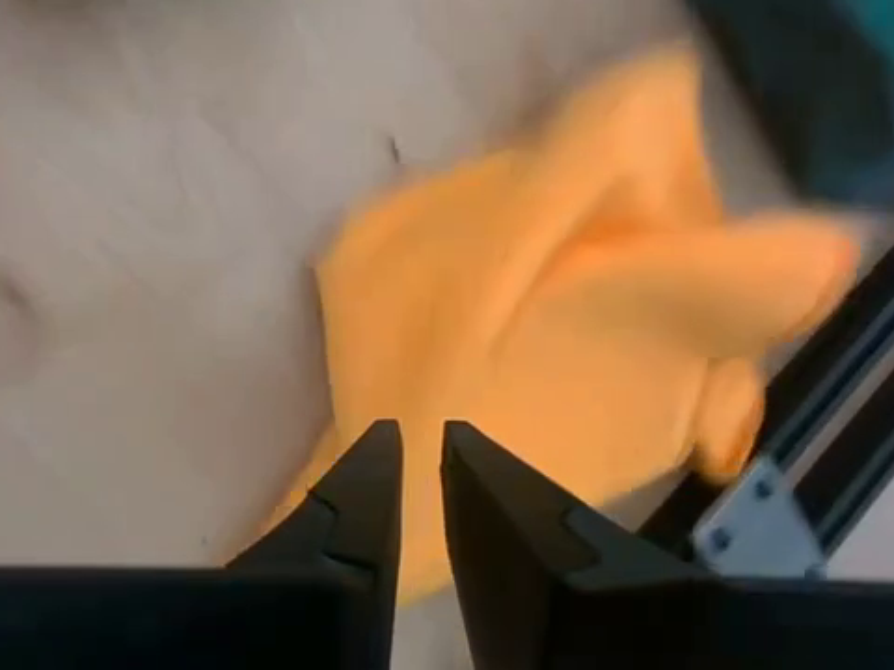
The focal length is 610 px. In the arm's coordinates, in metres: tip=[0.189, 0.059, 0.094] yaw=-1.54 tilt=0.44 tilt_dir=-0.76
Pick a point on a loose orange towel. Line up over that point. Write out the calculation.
Loose orange towel: pixel (514, 354)
Going straight down, the gripper lands at: (294, 374)
Offset right in the picture ≈ 0.064 m
Offset up in the picture ≈ 0.009 m
Picture right, in the arm's axes = (cos(yaw), sin(yaw)) = (cos(-1.54), sin(-1.54)) = (0.031, -1.000)
Picture up, in the arm's axes = (-sin(yaw), cos(yaw)) = (1.000, 0.031)
Move = offset right · picture right + offset up · picture up = 0.064 · (0.031, -1.000) + 0.009 · (1.000, 0.031) = (0.011, -0.064) m
Target = tip + move = (0.189, 0.059) + (0.011, -0.064) = (0.200, -0.005) m
Distance to move = √(0.011² + (-0.064)²) = 0.065 m
Already lined up (within 0.02 m)? 0.065 ≥ 0.02, so no
